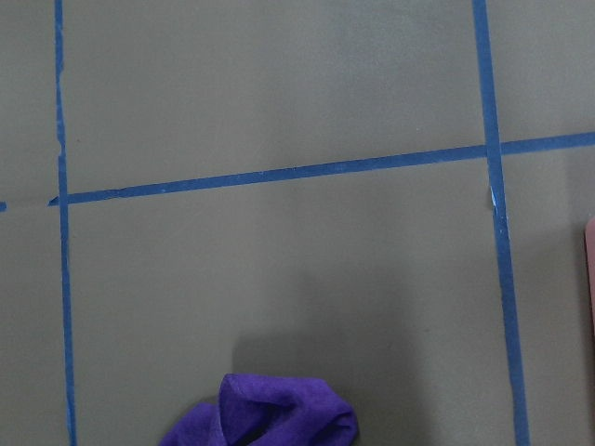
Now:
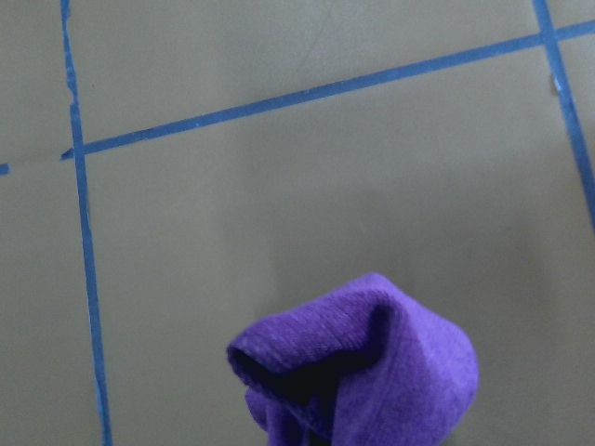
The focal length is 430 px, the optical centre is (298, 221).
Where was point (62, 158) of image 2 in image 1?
[49, 204]
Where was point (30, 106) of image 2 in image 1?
[25, 152]
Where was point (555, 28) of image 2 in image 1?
[501, 142]
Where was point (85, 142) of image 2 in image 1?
[69, 193]
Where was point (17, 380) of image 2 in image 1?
[5, 390]
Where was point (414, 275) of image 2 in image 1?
[336, 358]
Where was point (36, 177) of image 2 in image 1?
[28, 218]
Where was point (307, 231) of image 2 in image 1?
[249, 303]
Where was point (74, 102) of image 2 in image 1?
[62, 154]
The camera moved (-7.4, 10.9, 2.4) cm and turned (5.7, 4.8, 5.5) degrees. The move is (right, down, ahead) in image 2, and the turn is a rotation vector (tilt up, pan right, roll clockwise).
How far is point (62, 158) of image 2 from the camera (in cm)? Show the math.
In image 1: (49, 204)
Lens distortion: small
With the camera's turn undone = (49, 204) rotated by (-5.7, -4.8, -5.5) degrees = (-1, 274)
Parallax in y = 274 − 158 = 116 px
Pixels from centre = 274 − 221 = 53 px
Depth = (focal length × move down − pixels from centre × move ahead) ÷ parallax = (430 × 10.9 − 53 × 2.4) ÷ 116 = (4687 − 127.2) ÷ 116 = 4559.8 ÷ 116 = 39.3 cm
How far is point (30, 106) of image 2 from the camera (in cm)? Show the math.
In image 1: (25, 152)
Lens distortion: small
With the camera's turn undone = (25, 152) rotated by (-5.7, -4.8, -5.5) degrees = (-30, 222)
Parallax in y = 222 − 106 = 116 px
Pixels from centre = 222 − 221 = 1 px
Depth = (focal length × move down − pixels from centre × move ahead) ÷ parallax = (430 × 10.9 − 1 × 2.4) ÷ 116 = (4687 − 2.4) ÷ 116 = 4684.6 ÷ 116 = 40.4 cm
